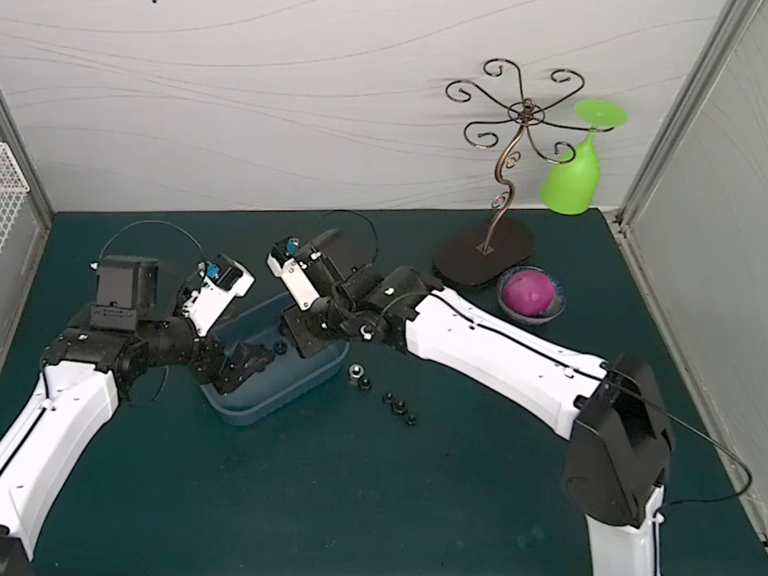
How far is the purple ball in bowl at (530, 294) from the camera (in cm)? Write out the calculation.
Actual span ≈ 11.8 cm
Edges: (505, 269), (555, 318)
Apparent span = √((555 − 505)² + (318 − 269)²) = 70 px
Focal length ≈ 610 px
Depth = focal length × actual span / apparent span = 610 × 11.8 / 70 = 102.8 cm
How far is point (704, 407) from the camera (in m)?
1.02
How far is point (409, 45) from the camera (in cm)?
97.1
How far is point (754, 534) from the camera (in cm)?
85.1
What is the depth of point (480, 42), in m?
0.97
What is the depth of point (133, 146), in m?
1.14
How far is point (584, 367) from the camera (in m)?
0.52
